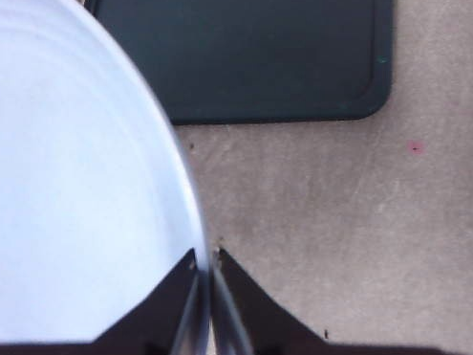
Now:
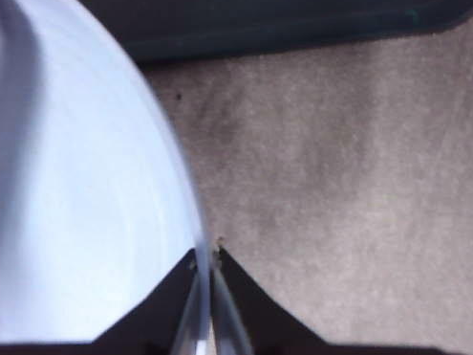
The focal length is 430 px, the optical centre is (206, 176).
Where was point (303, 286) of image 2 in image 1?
[269, 277]
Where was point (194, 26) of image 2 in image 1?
[209, 102]
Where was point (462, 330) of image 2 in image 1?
[372, 302]
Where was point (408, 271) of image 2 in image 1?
[338, 263]
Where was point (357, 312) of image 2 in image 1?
[305, 293]
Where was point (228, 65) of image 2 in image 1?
[228, 128]
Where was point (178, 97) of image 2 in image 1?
[191, 146]
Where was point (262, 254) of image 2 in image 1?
[241, 254]
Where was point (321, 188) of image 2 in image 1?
[285, 208]
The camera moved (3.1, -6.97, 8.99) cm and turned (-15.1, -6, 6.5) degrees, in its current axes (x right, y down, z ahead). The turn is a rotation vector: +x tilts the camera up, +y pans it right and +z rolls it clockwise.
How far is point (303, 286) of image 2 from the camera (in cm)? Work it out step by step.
Same point in image 1: (269, 277)
Lens distortion: small
Without the rotation = (269, 277) rotated by (15.1, 6, -6.5) degrees = (319, 153)
Parallax in y = 153 - 286 = -133 px
Pixels from centre = 153 - 176 = -23 px
Depth = (focal length * move down - pixels from centre * move ahead) / parallax = (430 * (-6.97) - (-23) * 8.99) / (-133) = (-2997.1 - (-206.77)) / (-133) = -2790.33 / (-133) = 21.0 cm
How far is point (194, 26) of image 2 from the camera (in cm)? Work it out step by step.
Same point in image 1: (209, 102)
Lens distortion: small
Without the rotation = (209, 102) rotated by (15.1, 6, -6.5) degrees = (241, -26)
Parallax in y = -26 - 26 = -52 px
Pixels from centre = -26 - 176 = -202 px
Depth = (focal length * move down - pixels from centre * move ahead) / parallax = (430 * (-6.97) - (-202) * 8.99) / (-52) = (-2997.1 - (-1815.98)) / (-52) = -1181.12 / (-52) = 22.7 cm
